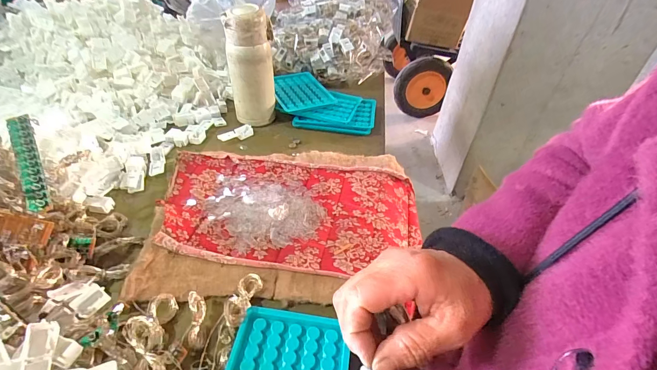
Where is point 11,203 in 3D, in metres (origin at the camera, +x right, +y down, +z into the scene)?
(-0.310, 0.018, 0.330)

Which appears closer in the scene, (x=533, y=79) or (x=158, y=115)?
(x=158, y=115)

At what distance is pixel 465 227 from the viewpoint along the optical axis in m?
0.29

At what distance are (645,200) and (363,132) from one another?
1.382ft

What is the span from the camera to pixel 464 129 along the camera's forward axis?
1.33 m

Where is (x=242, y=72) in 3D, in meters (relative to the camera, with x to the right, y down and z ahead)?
(-0.128, -0.166, 0.500)

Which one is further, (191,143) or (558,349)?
(191,143)

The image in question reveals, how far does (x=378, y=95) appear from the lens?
2.158ft

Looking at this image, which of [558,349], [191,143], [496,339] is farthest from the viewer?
[191,143]

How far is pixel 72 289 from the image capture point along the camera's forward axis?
32.5cm

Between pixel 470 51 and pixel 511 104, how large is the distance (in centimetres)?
26.2

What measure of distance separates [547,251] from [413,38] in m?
1.64

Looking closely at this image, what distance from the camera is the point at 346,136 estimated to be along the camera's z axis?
55.4cm

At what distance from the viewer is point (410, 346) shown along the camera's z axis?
22.0 cm

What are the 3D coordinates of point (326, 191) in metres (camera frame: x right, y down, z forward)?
(-0.003, 0.009, 0.445)

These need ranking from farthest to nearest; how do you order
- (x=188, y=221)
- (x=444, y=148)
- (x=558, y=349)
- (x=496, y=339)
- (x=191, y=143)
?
(x=444, y=148) > (x=191, y=143) > (x=188, y=221) > (x=496, y=339) > (x=558, y=349)

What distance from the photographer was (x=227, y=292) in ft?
1.11

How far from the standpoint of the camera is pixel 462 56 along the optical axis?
136.6 cm

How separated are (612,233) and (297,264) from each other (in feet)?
0.86

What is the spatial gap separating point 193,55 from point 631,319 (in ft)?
2.22

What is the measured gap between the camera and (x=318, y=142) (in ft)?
1.79

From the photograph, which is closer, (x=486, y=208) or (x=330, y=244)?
(x=486, y=208)

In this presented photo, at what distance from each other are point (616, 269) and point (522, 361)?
8.8 cm
